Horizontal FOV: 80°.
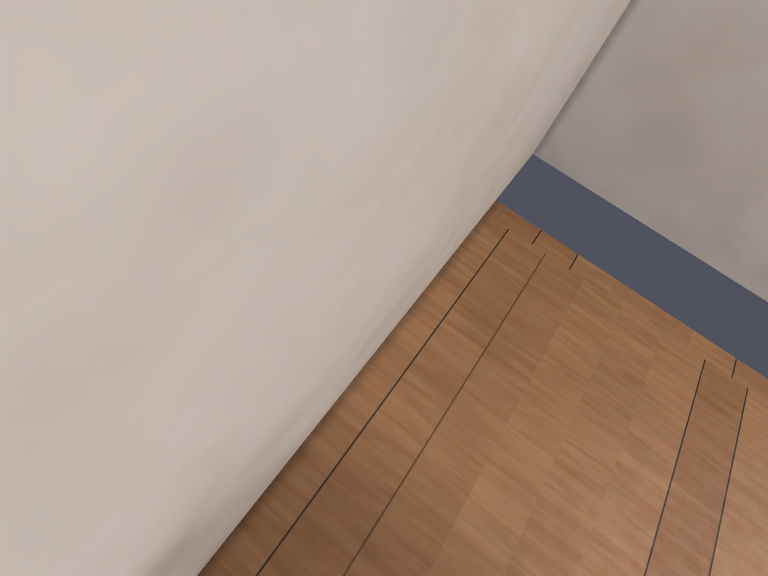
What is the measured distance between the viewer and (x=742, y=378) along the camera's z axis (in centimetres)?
175.8

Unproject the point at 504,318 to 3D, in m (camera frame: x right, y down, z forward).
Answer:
(0.441, 0.112, 1.674)

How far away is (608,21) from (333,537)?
1.663 metres

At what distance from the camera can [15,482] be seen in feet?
0.747

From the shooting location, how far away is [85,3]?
4.76 inches

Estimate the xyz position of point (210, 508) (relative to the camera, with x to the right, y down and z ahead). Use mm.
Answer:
(-273, 347, 720)

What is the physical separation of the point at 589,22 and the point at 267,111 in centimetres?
106.2

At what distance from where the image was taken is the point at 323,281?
18.70 inches

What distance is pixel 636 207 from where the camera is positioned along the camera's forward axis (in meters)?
2.053

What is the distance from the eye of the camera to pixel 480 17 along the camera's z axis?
388 mm

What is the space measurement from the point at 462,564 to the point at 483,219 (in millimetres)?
1241

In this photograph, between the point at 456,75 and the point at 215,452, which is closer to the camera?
the point at 456,75

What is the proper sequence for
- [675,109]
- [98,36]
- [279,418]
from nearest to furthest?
[98,36] → [279,418] → [675,109]

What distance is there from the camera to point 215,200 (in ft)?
0.738

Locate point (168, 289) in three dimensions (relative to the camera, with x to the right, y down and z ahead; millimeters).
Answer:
(-112, 1, 238)

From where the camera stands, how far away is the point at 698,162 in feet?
5.860

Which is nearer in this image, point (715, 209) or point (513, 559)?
point (513, 559)

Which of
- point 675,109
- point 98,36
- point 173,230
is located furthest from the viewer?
point 675,109

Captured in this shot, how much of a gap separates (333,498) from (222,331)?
3.549 feet

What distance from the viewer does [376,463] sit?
133.2cm

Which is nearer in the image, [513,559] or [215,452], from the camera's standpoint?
[215,452]

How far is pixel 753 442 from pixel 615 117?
1314 millimetres

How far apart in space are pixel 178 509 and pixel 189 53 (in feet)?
1.804
